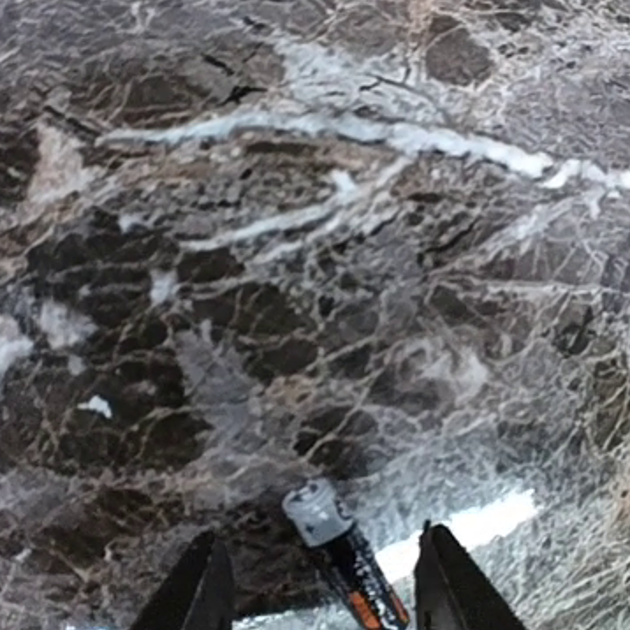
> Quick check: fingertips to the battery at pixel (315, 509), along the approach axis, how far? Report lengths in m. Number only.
0.013
